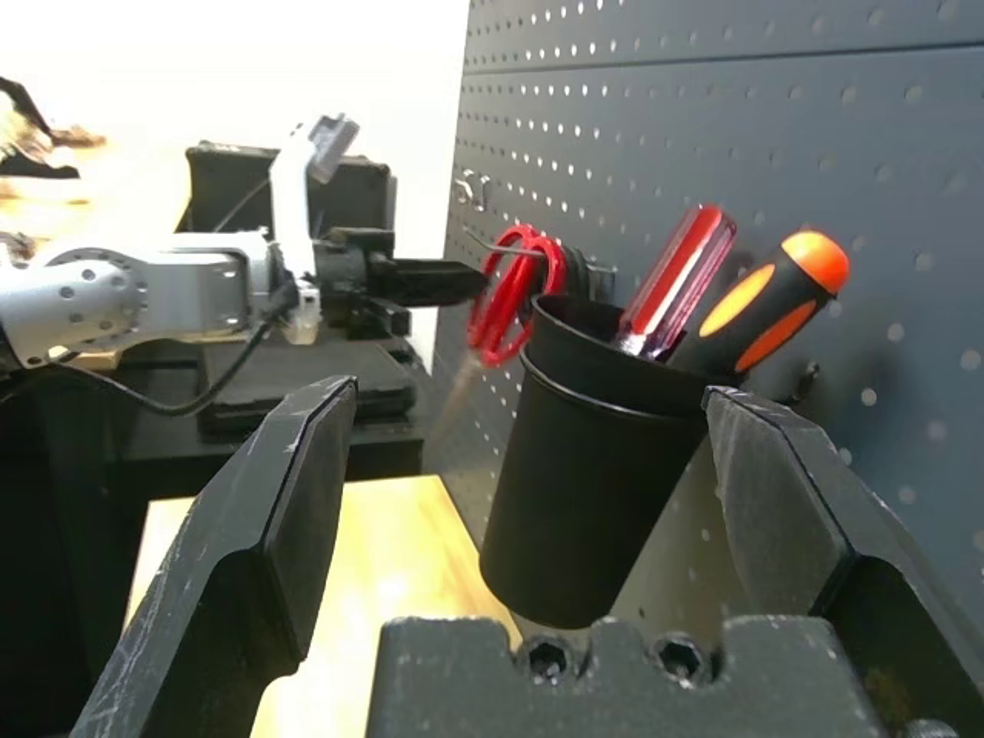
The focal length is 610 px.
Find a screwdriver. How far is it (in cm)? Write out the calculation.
Location: (784, 291)
Opposite edges: (735, 286), (787, 341)
Apparent size = √((787 − 735)² + (341 − 286)²) = 76 px
Real size ≈ 2.4 cm
Depth = focal length × real size / apparent size = 610 × 2.4 / 76 = 19.3 cm
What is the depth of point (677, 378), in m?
0.196
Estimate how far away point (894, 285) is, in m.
0.204
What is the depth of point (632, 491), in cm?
21.7
